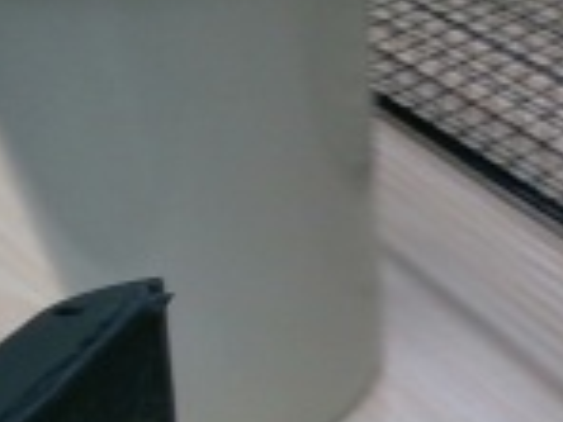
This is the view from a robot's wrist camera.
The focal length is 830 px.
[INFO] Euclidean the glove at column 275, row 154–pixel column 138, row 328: Not found.
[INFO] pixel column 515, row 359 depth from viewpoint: 22.8 cm.
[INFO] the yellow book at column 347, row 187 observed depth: Not in frame.
